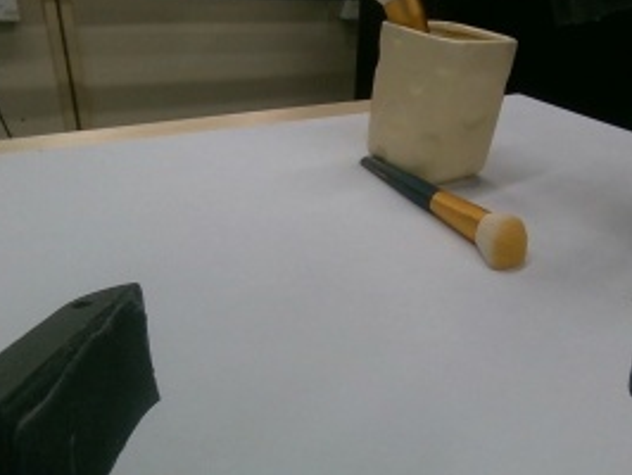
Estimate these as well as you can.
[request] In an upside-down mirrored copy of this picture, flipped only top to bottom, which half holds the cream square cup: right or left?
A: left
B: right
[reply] B
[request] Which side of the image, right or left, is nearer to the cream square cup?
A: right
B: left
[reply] A
